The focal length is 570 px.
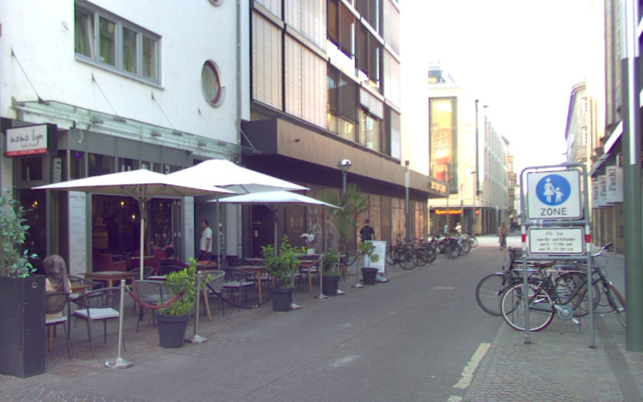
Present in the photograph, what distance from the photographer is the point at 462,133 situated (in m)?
70.9

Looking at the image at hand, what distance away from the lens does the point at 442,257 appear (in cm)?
3019

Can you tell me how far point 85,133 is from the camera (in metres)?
11.0

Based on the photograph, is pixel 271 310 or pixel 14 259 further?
pixel 271 310

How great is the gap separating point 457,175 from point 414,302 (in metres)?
60.3

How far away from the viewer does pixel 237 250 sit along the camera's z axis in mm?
16813

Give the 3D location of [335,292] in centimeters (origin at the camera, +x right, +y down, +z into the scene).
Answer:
(28, 200, 1291)

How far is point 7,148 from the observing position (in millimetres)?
9034

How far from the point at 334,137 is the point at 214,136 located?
10.2 metres

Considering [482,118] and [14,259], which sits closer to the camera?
[14,259]

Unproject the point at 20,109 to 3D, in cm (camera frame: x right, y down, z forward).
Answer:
(-531, -158, 942)

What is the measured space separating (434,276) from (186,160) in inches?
359

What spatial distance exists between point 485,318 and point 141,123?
27.2ft

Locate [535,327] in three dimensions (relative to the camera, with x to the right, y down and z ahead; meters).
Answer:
(2.96, 1.73, 8.45)

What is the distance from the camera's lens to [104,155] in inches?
457

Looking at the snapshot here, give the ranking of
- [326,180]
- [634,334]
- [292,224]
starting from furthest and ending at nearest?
[326,180] → [292,224] → [634,334]

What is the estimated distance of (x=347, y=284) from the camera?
15.9m

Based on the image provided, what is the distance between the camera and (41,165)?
34.6ft

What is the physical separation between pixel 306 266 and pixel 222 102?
6.77m

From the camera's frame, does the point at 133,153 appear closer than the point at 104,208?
Yes

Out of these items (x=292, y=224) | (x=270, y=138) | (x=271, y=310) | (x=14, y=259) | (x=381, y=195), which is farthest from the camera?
(x=381, y=195)

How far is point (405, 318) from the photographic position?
388 inches

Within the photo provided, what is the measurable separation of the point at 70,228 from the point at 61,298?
5.02 meters
